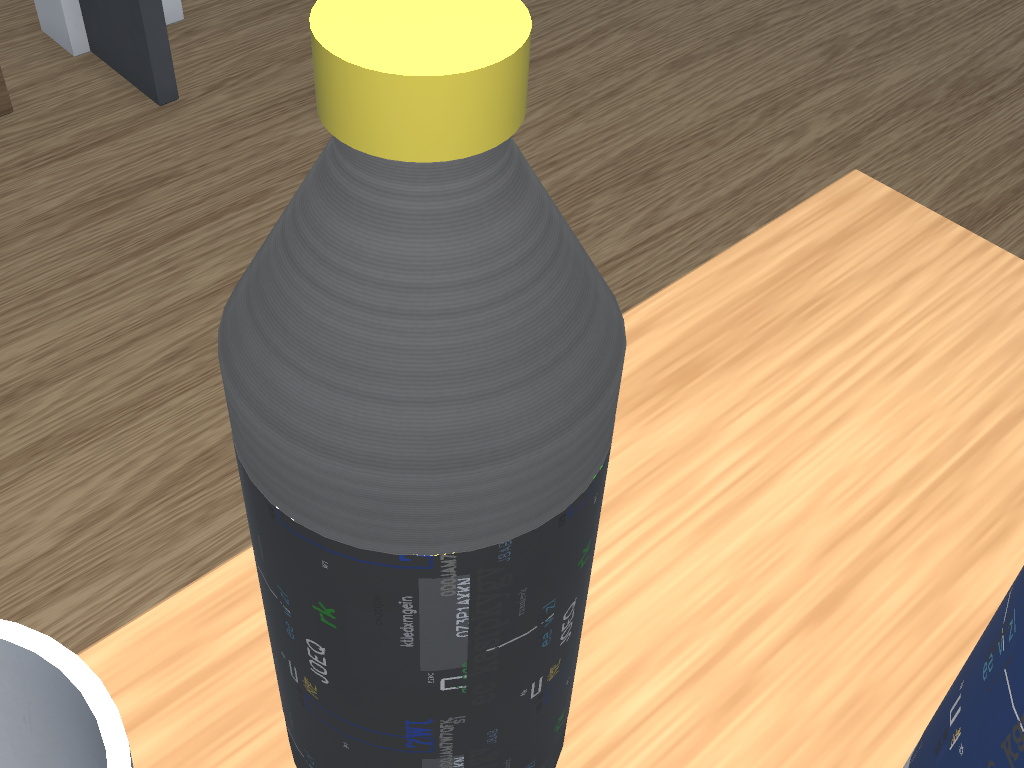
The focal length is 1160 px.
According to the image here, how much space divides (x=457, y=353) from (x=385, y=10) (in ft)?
0.159

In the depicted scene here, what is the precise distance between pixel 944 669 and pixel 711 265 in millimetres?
169

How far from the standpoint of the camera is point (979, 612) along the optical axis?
12.45 inches

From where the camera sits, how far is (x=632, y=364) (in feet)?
1.244

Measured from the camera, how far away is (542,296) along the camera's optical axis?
0.174 m

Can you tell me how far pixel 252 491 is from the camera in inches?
7.77

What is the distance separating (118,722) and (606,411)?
0.086 m

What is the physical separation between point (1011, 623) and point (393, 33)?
0.135m

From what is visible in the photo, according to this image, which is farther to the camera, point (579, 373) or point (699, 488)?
point (699, 488)

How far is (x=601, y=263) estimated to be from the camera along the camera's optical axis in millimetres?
1574

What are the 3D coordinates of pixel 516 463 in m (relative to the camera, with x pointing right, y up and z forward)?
(0.001, -0.012, 0.176)

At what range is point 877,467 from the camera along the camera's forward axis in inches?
13.86

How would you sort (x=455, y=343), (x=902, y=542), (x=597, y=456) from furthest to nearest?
(x=902, y=542), (x=597, y=456), (x=455, y=343)

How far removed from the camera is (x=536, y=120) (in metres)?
1.818

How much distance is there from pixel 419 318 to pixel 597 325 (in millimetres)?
33

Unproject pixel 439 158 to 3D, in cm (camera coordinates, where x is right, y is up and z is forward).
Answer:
(-1.0, 3.0, 15.6)

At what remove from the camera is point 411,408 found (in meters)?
0.170

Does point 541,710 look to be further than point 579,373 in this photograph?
Yes

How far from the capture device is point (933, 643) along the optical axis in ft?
1.012

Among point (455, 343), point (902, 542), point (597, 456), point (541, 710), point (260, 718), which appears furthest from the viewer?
point (902, 542)

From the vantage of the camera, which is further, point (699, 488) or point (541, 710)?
point (699, 488)

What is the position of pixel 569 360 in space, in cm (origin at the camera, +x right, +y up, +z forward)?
(0.9, 0.4, 17.9)

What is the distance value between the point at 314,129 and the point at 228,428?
62.3cm
